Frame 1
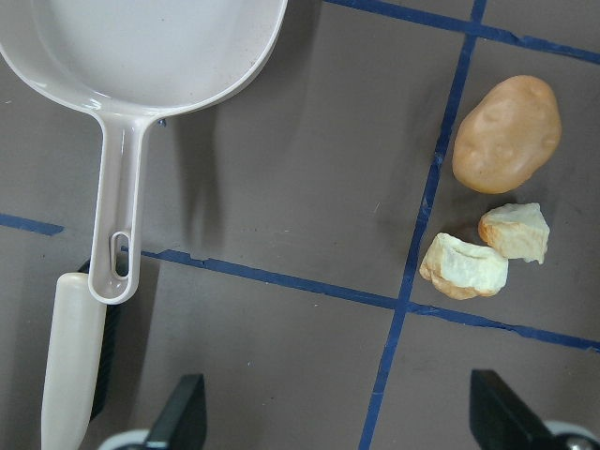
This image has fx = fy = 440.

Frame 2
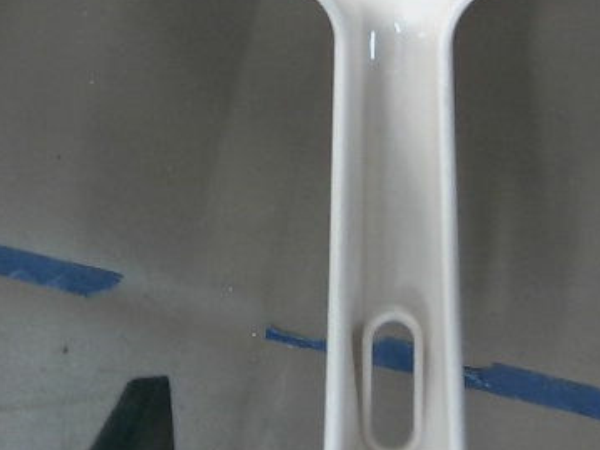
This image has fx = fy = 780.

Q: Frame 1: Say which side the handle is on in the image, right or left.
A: left
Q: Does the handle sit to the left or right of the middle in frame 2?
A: right
